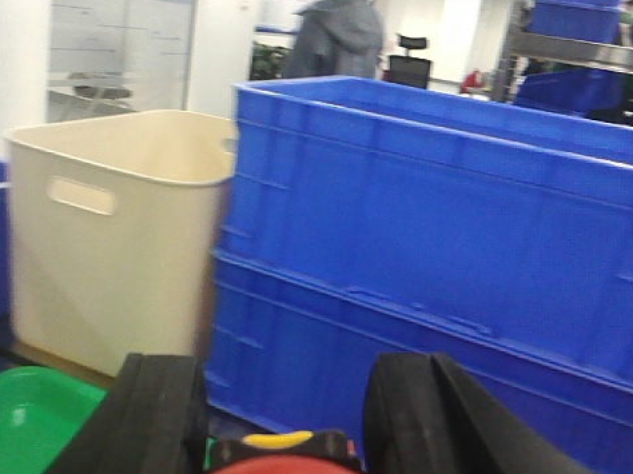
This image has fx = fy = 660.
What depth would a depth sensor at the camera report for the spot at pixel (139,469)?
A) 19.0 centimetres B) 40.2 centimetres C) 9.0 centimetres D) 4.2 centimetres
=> C)
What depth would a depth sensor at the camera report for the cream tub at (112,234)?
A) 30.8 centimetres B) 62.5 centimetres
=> B)
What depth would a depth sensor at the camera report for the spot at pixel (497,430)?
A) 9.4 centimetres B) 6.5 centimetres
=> A)
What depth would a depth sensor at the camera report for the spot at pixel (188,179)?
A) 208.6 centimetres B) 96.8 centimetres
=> B)
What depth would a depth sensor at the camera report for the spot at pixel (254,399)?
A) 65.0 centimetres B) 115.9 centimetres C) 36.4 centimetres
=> A)
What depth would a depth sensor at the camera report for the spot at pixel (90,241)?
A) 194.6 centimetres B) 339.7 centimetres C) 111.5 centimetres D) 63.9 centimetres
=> D)
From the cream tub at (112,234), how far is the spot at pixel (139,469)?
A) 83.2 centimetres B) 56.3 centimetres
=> B)
